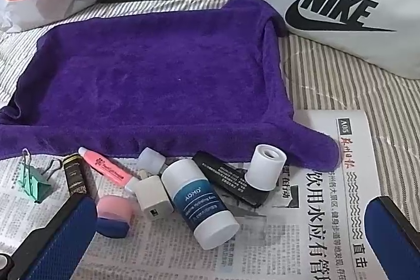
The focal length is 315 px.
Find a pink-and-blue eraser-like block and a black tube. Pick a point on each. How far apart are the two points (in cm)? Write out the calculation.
Pink-and-blue eraser-like block: pixel (114, 213), depth ≈ 25.2 cm
Black tube: pixel (230, 176), depth ≈ 28.2 cm
Difference in the image plane ≈ 10.7 cm
Depth difference = 28.2 - 25.2 = 3.0 cm
Straight-line distance = √(difference in the image plane² + depth difference²) = √(10.7² + 3.0²) = 11.1 cm
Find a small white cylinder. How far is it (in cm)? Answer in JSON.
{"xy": [265, 164], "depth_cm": 26.2}
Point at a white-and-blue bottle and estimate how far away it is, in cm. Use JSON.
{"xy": [200, 203], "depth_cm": 24.0}
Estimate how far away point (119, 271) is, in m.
0.227
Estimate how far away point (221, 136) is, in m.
0.288
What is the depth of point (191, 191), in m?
0.247
